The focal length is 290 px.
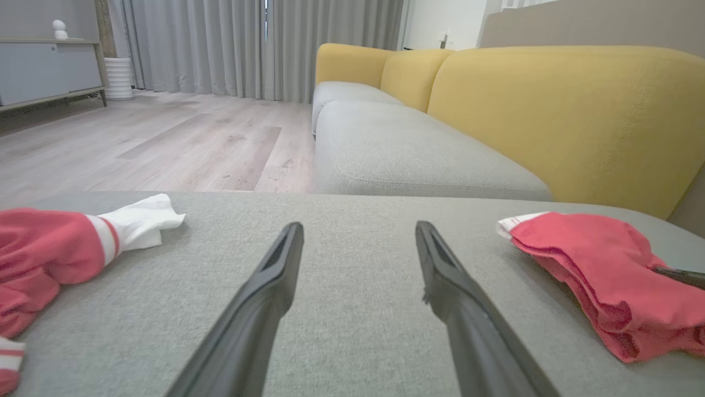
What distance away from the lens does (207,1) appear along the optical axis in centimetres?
297.4

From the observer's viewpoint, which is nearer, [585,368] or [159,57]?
[585,368]

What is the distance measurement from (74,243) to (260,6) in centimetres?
361.7

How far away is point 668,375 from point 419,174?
0.482 meters

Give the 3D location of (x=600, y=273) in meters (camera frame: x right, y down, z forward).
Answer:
(0.195, 0.059, 0.213)

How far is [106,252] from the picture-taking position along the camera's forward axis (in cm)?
21.8

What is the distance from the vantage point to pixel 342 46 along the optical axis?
260.2cm

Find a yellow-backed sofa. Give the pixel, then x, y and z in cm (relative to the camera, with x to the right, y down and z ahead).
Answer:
[566,114], at (54.8, -21.5, 70.9)

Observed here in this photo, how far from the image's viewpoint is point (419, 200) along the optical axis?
0.425 m

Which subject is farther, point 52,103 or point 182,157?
point 52,103

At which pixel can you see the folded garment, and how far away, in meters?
(601, 265), 0.216 meters

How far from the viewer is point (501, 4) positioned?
1575 millimetres

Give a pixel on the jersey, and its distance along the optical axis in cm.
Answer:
(38, 248), 18.7 cm

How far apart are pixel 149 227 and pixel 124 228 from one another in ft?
0.063

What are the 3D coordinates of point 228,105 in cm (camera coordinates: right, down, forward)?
(-123.0, -91.8, 284.8)

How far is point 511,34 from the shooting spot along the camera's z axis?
140.7cm

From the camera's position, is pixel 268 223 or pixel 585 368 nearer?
pixel 585 368

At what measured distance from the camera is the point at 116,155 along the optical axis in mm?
1433

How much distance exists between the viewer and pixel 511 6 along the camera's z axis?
5.131 feet

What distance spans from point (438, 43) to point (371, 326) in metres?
2.510
